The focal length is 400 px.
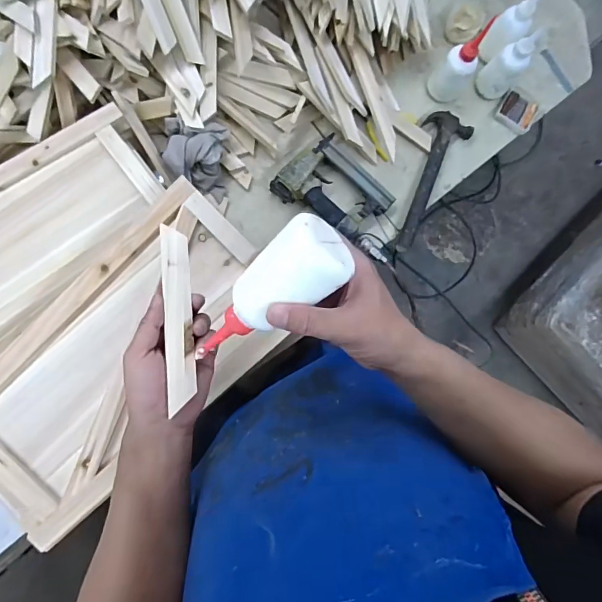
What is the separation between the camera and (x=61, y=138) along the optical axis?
608 mm

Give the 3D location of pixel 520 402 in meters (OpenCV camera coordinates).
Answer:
(0.196, 0.091, 0.360)

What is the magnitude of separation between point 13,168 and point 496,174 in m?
1.471

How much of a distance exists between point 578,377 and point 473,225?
0.614m

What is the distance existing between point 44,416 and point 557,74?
3.529 feet

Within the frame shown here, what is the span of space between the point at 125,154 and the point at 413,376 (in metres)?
0.543

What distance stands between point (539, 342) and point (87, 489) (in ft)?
4.059

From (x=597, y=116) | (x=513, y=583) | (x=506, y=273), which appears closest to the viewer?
(x=513, y=583)

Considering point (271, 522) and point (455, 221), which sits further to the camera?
point (455, 221)

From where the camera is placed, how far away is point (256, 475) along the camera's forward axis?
335 mm

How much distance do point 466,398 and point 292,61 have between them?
2.080 feet

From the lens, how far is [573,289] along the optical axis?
116.8 centimetres

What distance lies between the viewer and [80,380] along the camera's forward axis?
52.3 centimetres

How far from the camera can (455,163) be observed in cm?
78.0

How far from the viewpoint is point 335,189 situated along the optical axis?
2.460ft

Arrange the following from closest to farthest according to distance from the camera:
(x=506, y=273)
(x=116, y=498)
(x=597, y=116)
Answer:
(x=116, y=498)
(x=506, y=273)
(x=597, y=116)

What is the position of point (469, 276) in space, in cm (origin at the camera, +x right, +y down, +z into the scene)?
(60.7, -8.7, 145.0)

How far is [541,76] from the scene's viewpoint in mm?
802

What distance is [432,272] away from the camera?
1.437 m

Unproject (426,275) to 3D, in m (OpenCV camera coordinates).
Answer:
(0.449, -0.091, 1.438)

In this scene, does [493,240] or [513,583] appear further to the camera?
[493,240]

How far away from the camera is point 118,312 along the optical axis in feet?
1.751

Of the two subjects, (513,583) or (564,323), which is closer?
(513,583)
